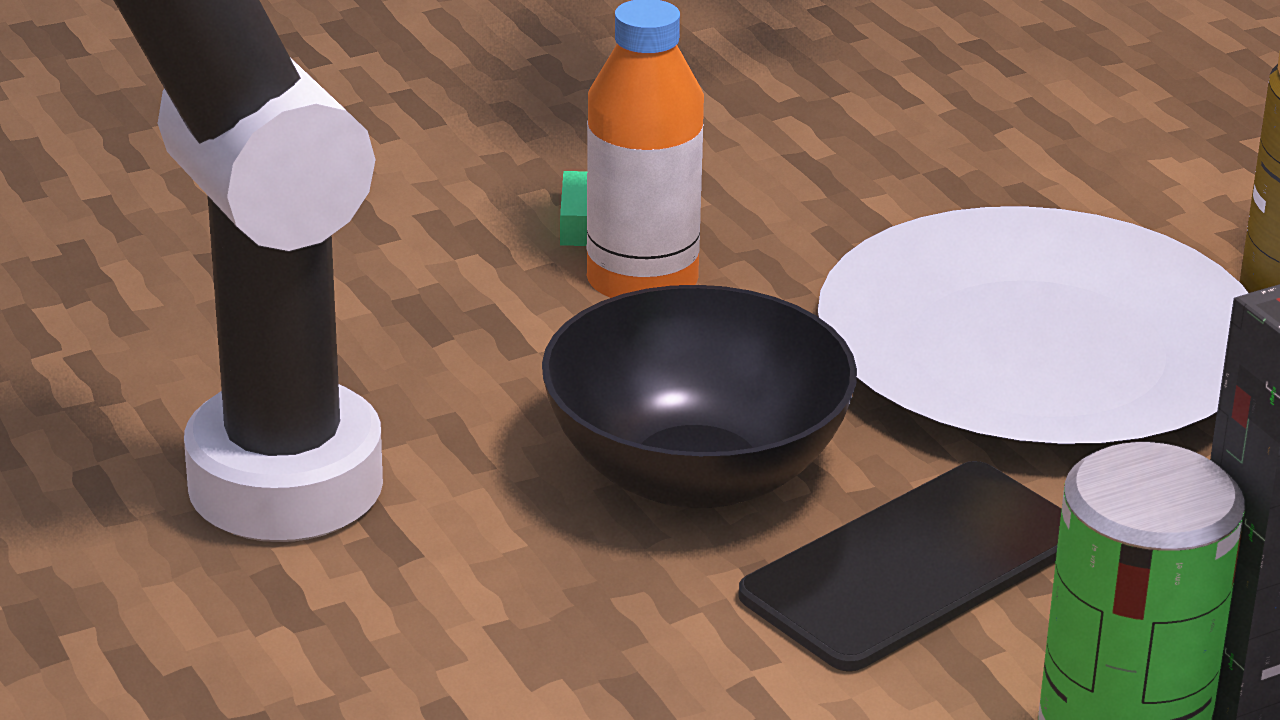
For the log: distance between the phone at column 906, row 566 and the plate at column 1035, row 323?
(A) 0.6 metres (B) 0.3 metres (C) 0.9 metres (D) 0.2 metres

D

For the log: distance between the bowl at column 698, row 391 and pixel column 385, row 262?
(A) 0.2 metres (B) 0.1 metres (C) 0.4 metres (D) 0.9 metres

A

For the log: distance between pixel column 746, row 582 and pixel column 785, row 160? Roughly is fine.

0.4 metres.

For the log: distance between pixel column 1051, row 531 and the bottle at column 644, row 157?
(A) 2.7 metres (B) 0.6 metres (C) 0.3 metres (D) 1.2 metres

C

For the log: distance between pixel column 341, row 311 and pixel column 1157, row 371?
(A) 0.4 metres (B) 0.2 metres (C) 1.6 metres (D) 0.8 metres

A

Is the bowl at column 698, row 391 at less than 0.8 metres from the camera?
(A) No (B) Yes

A

